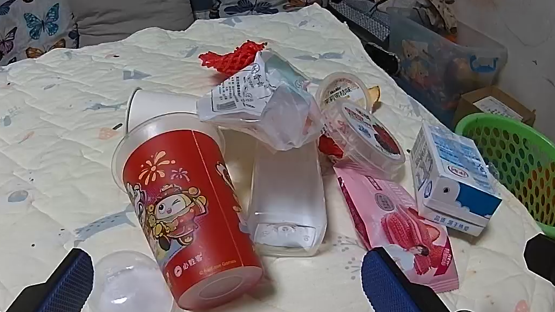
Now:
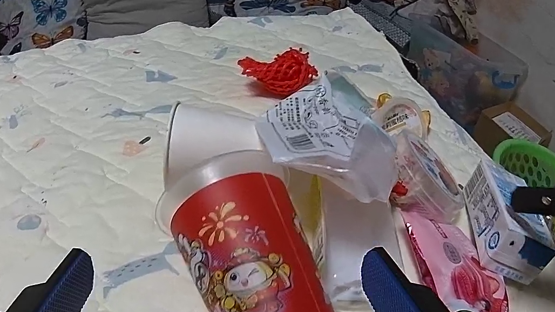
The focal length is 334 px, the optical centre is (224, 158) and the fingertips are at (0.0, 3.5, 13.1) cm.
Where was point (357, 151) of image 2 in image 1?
[268, 106]
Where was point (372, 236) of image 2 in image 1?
[306, 189]
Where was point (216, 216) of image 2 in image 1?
[150, 162]
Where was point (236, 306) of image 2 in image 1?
[163, 231]
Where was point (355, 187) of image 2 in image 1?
[269, 136]
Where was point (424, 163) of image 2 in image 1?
[356, 126]
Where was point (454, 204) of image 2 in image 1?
[390, 160]
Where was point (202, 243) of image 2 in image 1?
[141, 185]
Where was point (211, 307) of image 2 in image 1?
[148, 237]
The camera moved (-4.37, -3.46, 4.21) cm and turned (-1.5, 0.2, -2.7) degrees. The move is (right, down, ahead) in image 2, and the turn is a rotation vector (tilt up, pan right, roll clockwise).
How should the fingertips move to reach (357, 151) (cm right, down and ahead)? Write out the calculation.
In image 1: (268, 106)
Lens distortion: too large to triangulate
Depth by eye ≈ 17.9 cm
Right of the camera ≈ 7.6 cm
Down from the camera ≈ -0.4 cm
From the fingertips = (right, down, depth) − fingertips = (7.6, -0.4, 17.9) − (0.0, 3.5, 13.1) = (7.6, -3.9, 4.8) cm
If I closed now, would that point be between the fingertips? no
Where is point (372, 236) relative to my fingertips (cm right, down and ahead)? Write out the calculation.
In image 1: (306, 189)
Lens distortion: too large to triangulate
Depth by eye ≈ 19.7 cm
Right of the camera ≈ 9.6 cm
Down from the camera ≈ 5.1 cm
From the fingertips = (right, down, depth) − fingertips = (9.6, 5.1, 19.7) − (0.0, 3.5, 13.1) = (9.6, 1.6, 6.6) cm
If I closed now, would that point be between the fingertips? no
